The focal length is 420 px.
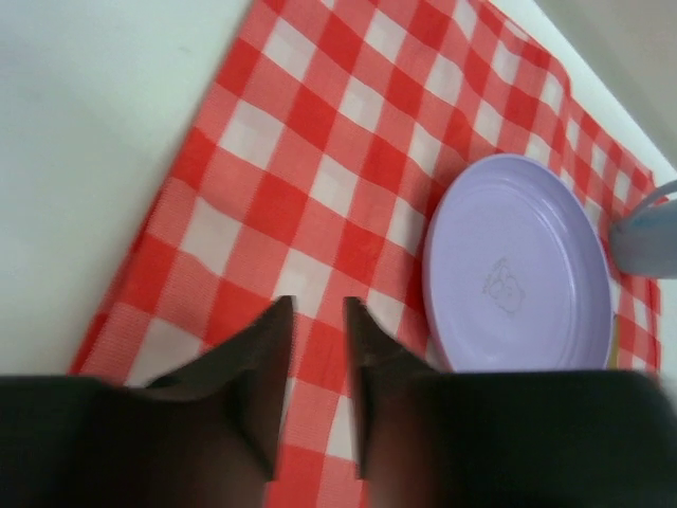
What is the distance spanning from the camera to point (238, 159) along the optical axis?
0.22 meters

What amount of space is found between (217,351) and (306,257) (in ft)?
0.46

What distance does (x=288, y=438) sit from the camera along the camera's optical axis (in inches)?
8.20

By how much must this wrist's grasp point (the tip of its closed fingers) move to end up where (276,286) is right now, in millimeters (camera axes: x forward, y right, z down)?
(71, -29, -2)

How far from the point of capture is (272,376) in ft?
0.33

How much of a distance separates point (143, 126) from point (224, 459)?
0.604ft

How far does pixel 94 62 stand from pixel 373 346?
193 millimetres

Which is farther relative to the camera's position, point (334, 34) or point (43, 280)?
point (334, 34)

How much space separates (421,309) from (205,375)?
209 mm

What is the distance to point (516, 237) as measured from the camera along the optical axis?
330mm

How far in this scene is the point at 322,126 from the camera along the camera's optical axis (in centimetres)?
25.2

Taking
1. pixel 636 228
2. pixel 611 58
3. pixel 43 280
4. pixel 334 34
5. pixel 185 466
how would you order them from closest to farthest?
pixel 185 466
pixel 43 280
pixel 334 34
pixel 636 228
pixel 611 58

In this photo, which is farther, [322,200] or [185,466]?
[322,200]

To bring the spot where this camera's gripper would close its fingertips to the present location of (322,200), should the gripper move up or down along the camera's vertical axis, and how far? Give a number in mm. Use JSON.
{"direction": "up", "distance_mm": 51}

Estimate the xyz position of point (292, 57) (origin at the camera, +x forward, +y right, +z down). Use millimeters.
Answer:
(248, -29, -122)

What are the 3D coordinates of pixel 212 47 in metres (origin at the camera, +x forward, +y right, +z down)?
(0.224, -0.071, -0.116)

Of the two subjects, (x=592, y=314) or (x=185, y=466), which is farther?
(x=592, y=314)

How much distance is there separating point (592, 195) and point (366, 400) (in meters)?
0.44

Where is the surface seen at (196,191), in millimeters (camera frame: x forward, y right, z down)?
(201, -71, -34)

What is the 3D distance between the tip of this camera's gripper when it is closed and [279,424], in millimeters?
45

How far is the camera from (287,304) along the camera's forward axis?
0.14 meters

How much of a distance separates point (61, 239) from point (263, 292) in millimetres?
92

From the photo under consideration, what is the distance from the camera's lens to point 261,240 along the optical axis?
21.9 cm

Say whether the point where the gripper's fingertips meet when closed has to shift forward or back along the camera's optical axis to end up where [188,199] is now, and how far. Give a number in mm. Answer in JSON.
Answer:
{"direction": "forward", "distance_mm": 47}

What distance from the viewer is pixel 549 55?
0.38 m

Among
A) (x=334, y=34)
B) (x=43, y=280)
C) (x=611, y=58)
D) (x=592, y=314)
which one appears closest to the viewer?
(x=43, y=280)

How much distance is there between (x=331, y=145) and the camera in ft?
0.83
